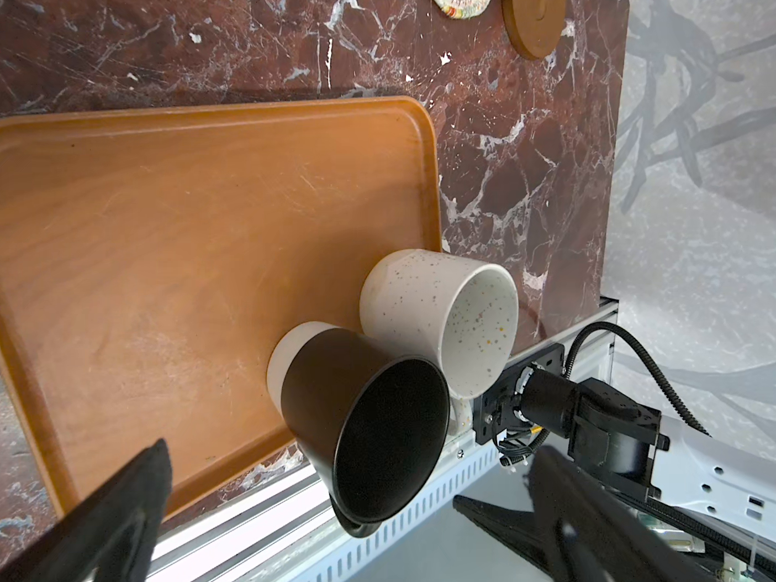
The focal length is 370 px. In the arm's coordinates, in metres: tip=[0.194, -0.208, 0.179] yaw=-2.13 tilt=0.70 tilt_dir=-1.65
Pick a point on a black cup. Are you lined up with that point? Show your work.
Black cup: pixel (389, 425)
Where the gripper would land if lowered vertically: (178, 308)
Error right in the image ≈ 0.112 m
Error up in the image ≈ -0.081 m
Image right, in the arm's axes = (cos(yaw), sin(yaw)) = (cos(-2.13), sin(-2.13)) = (-0.531, -0.848)
Image up, in the arm's axes = (-sin(yaw), cos(yaw)) = (0.848, -0.531)
Move = error right × image right + error up × image up = 0.112 × (-0.531, -0.848) + (-0.081) × (0.848, -0.531) = (-0.128, -0.052) m
New position = tip + move = (0.194, -0.208) + (-0.128, -0.052) = (0.066, -0.260) m
Distance to move = √((-0.128)² + (-0.052)²) = 0.138 m
Lined up (within 0.02 m)? 0.138 ≥ 0.02, so no
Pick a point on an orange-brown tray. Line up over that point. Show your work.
Orange-brown tray: pixel (153, 236)
Where the gripper would land if lowered vertically: (178, 308)
Error right in the image ≈ -0.010 m
Error up in the image ≈ 0.042 m
Image right, in the arm's axes = (cos(yaw), sin(yaw)) = (cos(-2.13), sin(-2.13)) = (-0.531, -0.848)
Image up, in the arm's axes = (-sin(yaw), cos(yaw)) = (0.848, -0.531)
Move = error right × image right + error up × image up = -0.010 × (-0.531, -0.848) + 0.042 × (0.848, -0.531) = (0.041, -0.014) m
New position = tip + move = (0.194, -0.208) + (0.041, -0.014) = (0.235, -0.222) m
Distance to move = √(0.041² + (-0.014)²) = 0.043 m
Lined up to begin with (within 0.02 m)? 0.043 ≥ 0.02, so no
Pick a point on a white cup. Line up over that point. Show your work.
White cup: pixel (440, 303)
Where the gripper would land if lowered vertically: (178, 308)
Error right in the image ≈ 0.132 m
Error up in the image ≈ 0.000 m
Image right, in the arm's axes = (cos(yaw), sin(yaw)) = (cos(-2.13), sin(-2.13)) = (-0.531, -0.848)
Image up, in the arm's axes = (-sin(yaw), cos(yaw)) = (0.848, -0.531)
Move = error right × image right + error up × image up = 0.132 × (-0.531, -0.848) + 0.000 × (0.848, -0.531) = (-0.070, -0.112) m
New position = tip + move = (0.194, -0.208) + (-0.070, -0.112) = (0.124, -0.320) m
Distance to move = √((-0.070)² + (-0.112)²) = 0.132 m
Lined up to begin with (within 0.02 m)? 0.132 ≥ 0.02, so no
